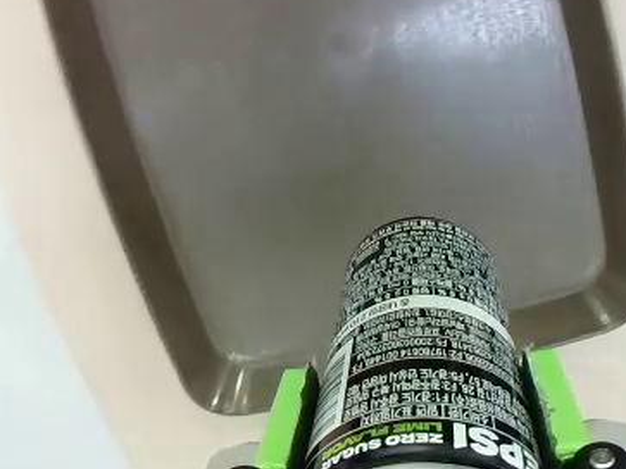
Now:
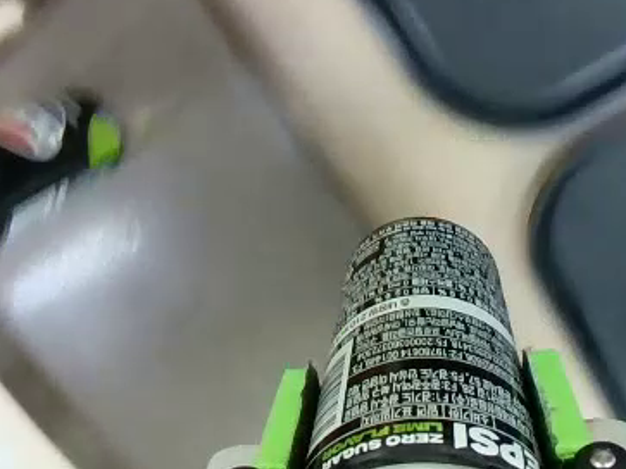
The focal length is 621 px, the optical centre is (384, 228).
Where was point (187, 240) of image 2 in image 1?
out of view
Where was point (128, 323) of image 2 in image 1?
[272, 58]
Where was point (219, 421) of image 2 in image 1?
[327, 201]
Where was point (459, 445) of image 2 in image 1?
on the gripper
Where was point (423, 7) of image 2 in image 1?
out of view
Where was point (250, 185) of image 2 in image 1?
out of view
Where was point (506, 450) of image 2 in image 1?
on the gripper
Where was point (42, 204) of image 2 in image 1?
out of view
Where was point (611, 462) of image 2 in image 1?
on the gripper
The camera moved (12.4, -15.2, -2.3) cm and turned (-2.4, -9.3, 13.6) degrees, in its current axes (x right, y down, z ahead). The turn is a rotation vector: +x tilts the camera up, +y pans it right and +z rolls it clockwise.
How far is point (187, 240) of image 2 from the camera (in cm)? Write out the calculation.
Match in image 1: out of view, so can't triangulate
Depth by eye ≈ 32.3 cm
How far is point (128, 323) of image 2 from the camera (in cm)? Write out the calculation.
Match in image 1: (272, 58)
Lens distortion: too large to triangulate
Depth by eye ≈ 34.9 cm
